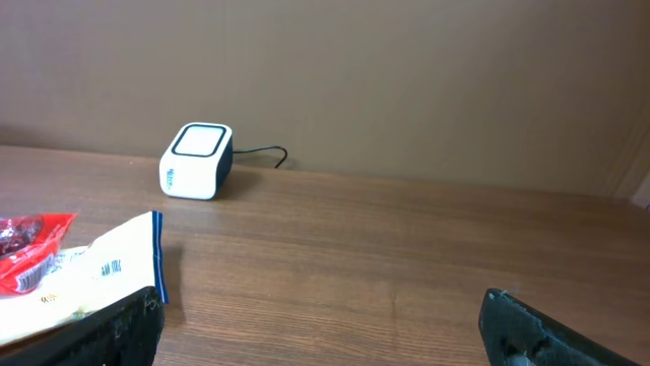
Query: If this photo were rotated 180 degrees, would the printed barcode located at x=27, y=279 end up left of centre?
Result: no
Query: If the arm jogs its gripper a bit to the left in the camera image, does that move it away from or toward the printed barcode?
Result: toward
